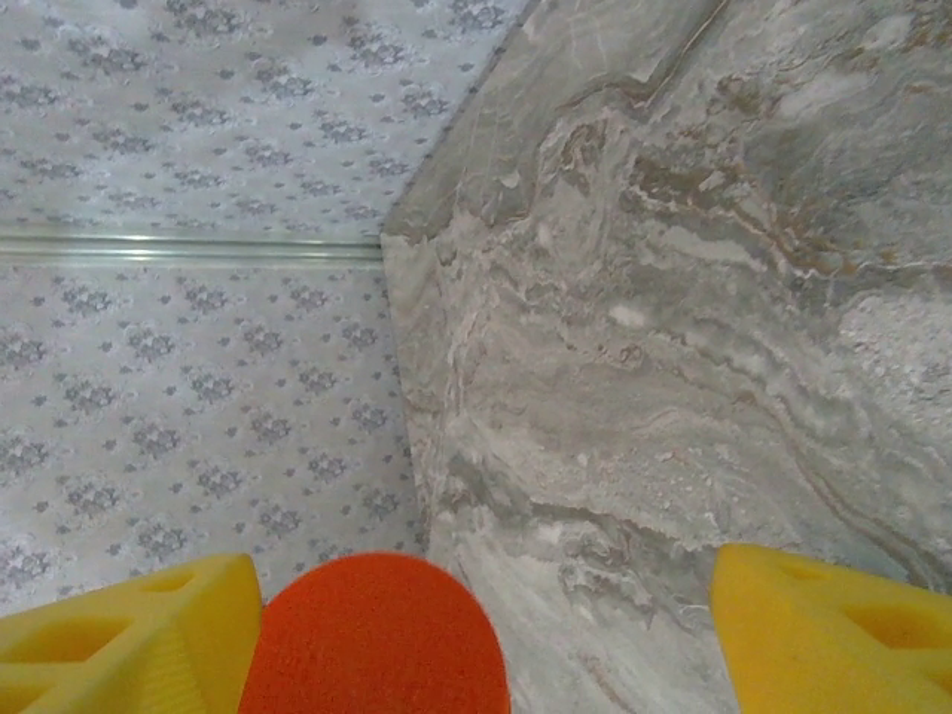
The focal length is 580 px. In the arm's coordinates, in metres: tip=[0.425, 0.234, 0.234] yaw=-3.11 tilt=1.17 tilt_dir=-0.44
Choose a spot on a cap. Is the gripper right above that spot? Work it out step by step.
Cap: pixel (372, 637)
Where the gripper would land: right of the image
Gap right in the image ≈ -0.020 m
Gap up in the image ≈ -0.015 m
Image right, in the arm's axes = (cos(yaw), sin(yaw)) = (cos(-3.11), sin(-3.11)) = (-1.000, -0.032)
Image up, in the arm's axes = (-sin(yaw), cos(yaw)) = (0.032, -1.000)
Move = gap right × image right + gap up × image up = -0.020 × (-1.000, -0.032) + (-0.015) × (0.032, -1.000) = (0.020, 0.016) m
Goal = tip + move = (0.425, 0.234) + (0.020, 0.016) = (0.445, 0.250) m
Length of the move = √(0.020² + 0.016²) = 0.026 m
Lined up (within 0.02 m)? 0.026 ≥ 0.02, so no
